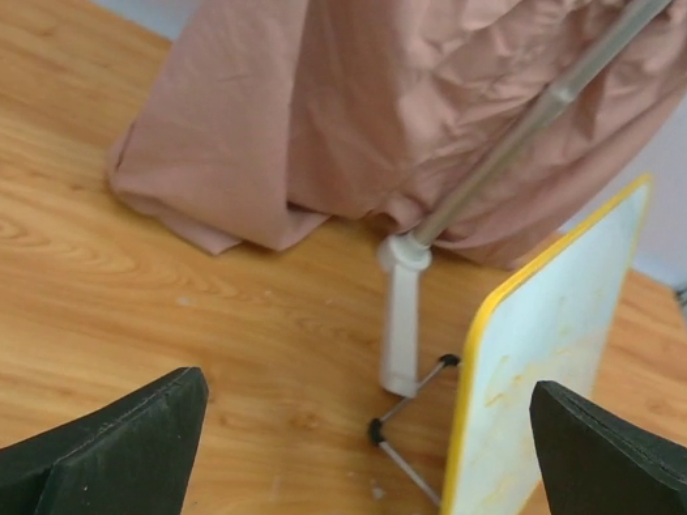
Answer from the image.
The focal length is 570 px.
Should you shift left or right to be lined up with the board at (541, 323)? Right
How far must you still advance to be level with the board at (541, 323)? 6.0 inches
